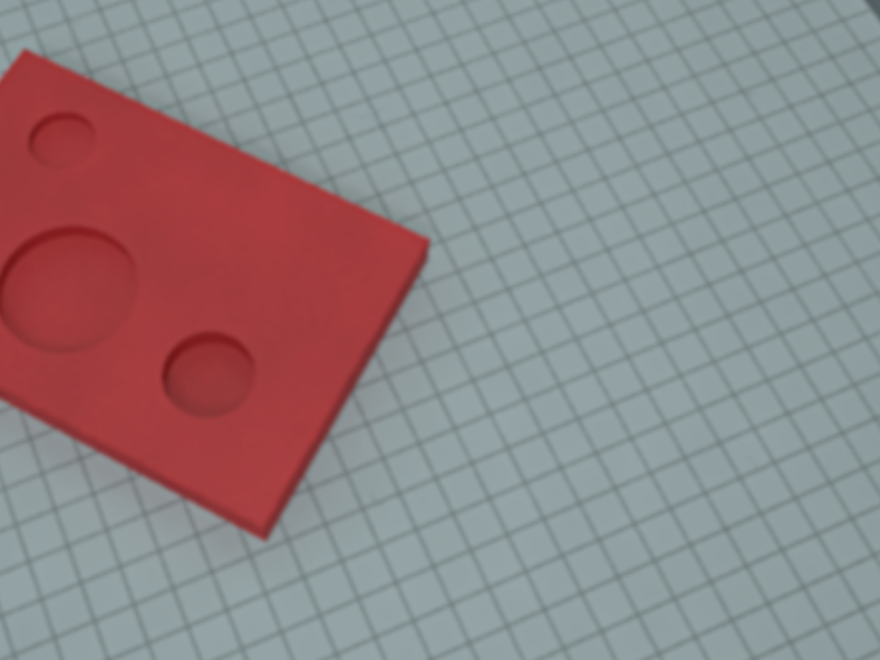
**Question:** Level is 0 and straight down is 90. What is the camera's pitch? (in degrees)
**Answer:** 66

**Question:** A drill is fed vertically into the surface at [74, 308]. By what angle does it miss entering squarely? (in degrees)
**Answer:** 0

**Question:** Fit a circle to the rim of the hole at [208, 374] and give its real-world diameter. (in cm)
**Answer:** 2

